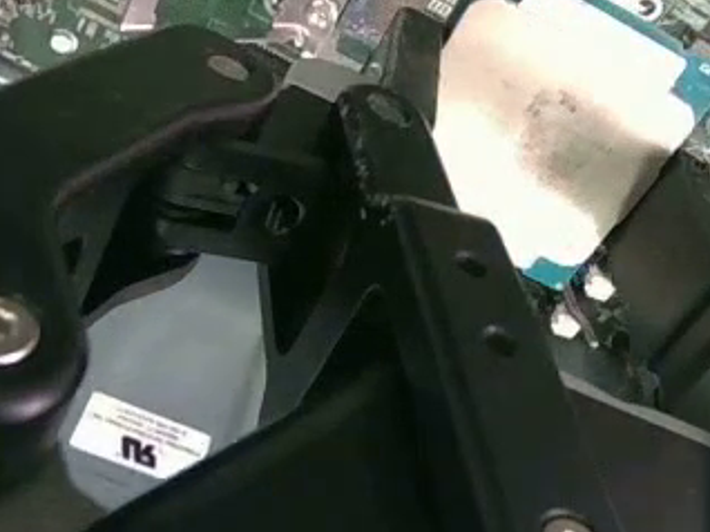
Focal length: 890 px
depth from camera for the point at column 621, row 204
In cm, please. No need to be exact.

15

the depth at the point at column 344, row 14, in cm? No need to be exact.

26

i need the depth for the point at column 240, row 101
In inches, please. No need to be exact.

4

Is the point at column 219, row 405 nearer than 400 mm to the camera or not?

Yes

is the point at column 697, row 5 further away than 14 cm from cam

Yes

